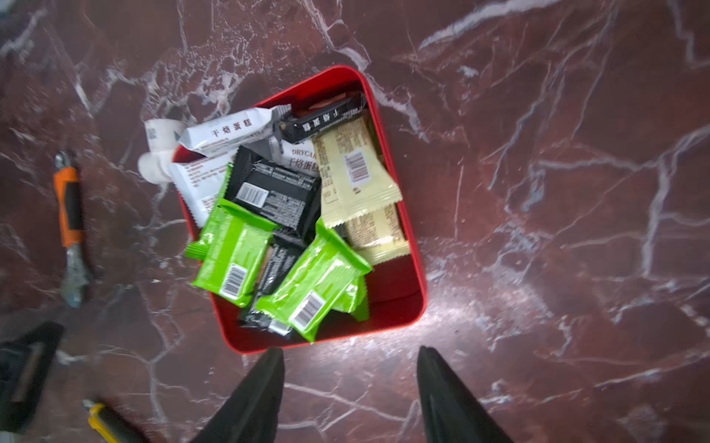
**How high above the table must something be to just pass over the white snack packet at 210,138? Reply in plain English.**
The top of the white snack packet at 210,138 is 8.3 cm above the table.

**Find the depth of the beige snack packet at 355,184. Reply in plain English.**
The distance between the lens and the beige snack packet at 355,184 is 17.2 cm.

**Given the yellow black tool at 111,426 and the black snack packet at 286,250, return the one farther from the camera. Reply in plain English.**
Looking at the yellow black tool at 111,426 and the black snack packet at 286,250, the one further back is the yellow black tool.

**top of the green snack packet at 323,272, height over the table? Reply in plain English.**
The top of the green snack packet at 323,272 is 7.4 cm above the table.

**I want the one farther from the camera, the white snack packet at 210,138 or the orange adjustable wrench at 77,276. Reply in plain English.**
Of the white snack packet at 210,138 and the orange adjustable wrench at 77,276, the camera is farther from the orange adjustable wrench.

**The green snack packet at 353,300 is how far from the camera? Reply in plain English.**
From the look of it, the green snack packet at 353,300 is 21.0 cm from the camera.

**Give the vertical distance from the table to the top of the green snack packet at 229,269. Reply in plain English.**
Measured up from the table, the highest point of the green snack packet at 229,269 is at 7.1 cm.

